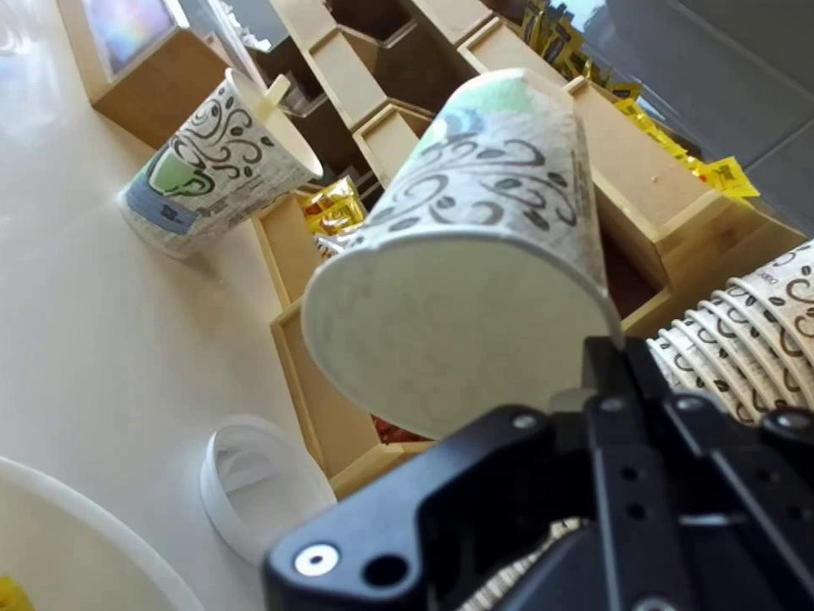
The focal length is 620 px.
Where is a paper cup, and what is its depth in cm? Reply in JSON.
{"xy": [454, 308], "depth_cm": 16.2}
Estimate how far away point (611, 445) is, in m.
0.11
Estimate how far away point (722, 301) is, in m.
0.36
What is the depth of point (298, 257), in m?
0.55
